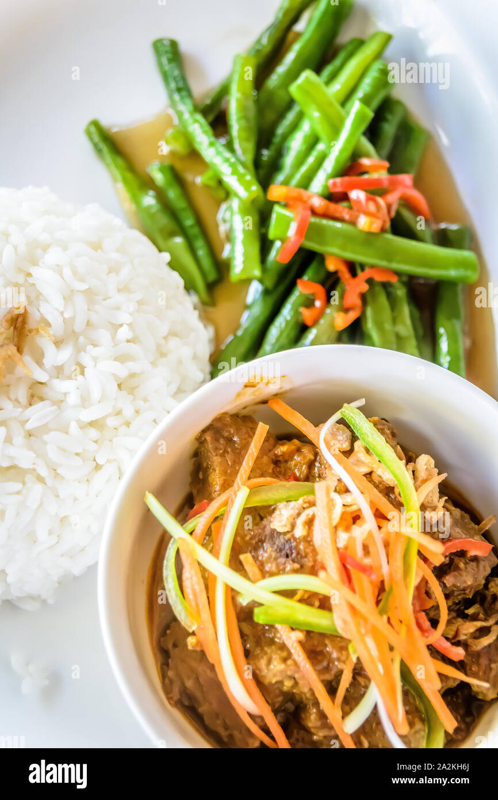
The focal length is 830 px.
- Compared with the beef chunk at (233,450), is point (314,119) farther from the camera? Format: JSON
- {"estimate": true}
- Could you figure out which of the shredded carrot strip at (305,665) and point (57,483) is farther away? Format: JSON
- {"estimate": "point (57,483)"}
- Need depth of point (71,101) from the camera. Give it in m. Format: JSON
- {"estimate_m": 0.278}
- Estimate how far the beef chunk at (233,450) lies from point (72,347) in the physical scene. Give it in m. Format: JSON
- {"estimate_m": 0.058}
